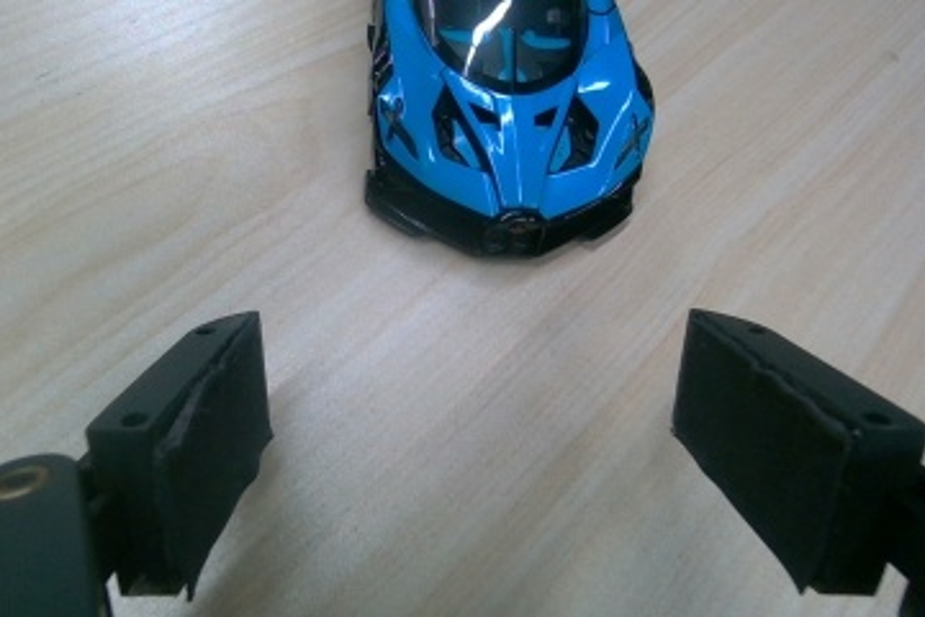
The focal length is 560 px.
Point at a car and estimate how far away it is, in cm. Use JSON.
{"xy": [512, 96], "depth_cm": 13.1}
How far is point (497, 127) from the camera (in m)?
0.128
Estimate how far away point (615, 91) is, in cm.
13.3
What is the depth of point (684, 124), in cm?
16.7
